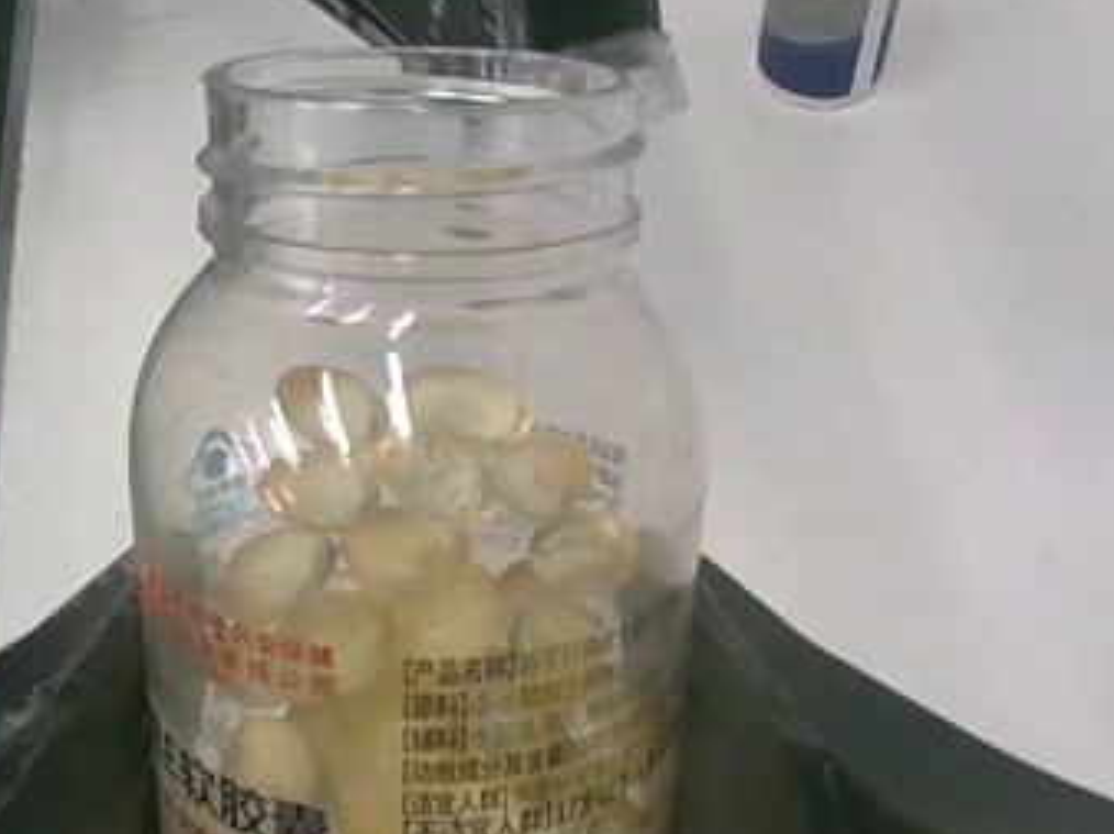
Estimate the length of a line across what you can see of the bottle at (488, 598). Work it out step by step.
Actual size ≈ 4.6 cm
Opposite edges: (143, 598), (690, 598)
Apparent size = 690 − 143 = 547 px
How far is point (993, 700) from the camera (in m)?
0.372
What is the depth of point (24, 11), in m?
0.600
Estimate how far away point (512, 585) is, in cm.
9.5
